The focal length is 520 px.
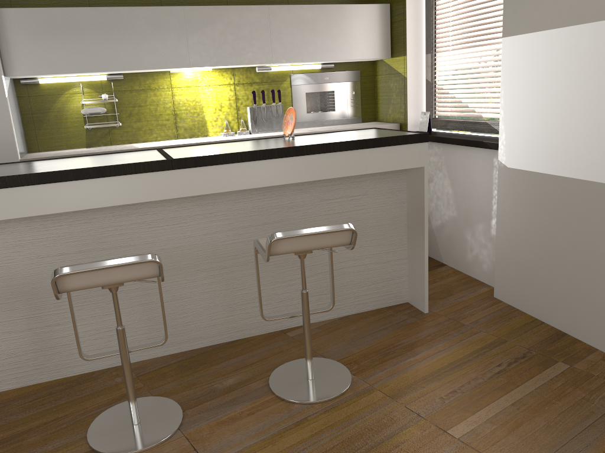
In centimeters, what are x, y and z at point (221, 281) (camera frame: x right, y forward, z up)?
(-47, 302, -32)

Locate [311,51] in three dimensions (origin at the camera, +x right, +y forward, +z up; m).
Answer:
(0.07, 4.21, 1.41)

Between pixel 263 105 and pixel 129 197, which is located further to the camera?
pixel 263 105

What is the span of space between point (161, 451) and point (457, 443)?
122cm

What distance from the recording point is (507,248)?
331cm

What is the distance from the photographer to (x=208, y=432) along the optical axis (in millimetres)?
2292

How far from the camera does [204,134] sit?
4.39 meters

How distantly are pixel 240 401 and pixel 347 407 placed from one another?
0.51m

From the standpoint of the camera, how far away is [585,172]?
2675 millimetres

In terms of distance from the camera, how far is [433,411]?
234 cm

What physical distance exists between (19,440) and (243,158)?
5.41ft

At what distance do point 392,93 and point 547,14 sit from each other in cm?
188

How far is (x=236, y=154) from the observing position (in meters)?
2.68

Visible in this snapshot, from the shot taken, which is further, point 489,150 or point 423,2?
point 423,2

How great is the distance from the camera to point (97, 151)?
372cm

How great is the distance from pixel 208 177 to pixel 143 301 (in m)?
0.81

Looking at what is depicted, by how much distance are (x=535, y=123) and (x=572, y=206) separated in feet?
1.68

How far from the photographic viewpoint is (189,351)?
119 inches

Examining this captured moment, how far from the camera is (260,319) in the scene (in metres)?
3.16

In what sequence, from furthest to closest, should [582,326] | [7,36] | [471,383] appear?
[7,36] > [582,326] > [471,383]

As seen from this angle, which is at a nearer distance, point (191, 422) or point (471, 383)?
point (191, 422)

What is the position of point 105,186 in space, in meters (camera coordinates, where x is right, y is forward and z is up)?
(-0.94, 2.50, 0.19)

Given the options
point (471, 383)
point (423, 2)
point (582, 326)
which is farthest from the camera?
point (423, 2)
